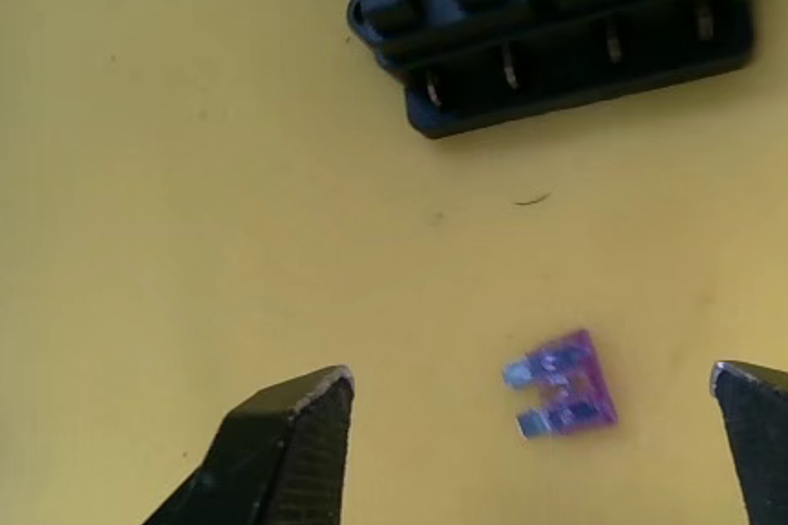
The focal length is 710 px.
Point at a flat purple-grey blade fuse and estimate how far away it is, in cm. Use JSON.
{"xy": [567, 386], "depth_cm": 13.3}
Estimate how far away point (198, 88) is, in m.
0.158
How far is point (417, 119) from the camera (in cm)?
13.8
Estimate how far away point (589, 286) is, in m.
0.133
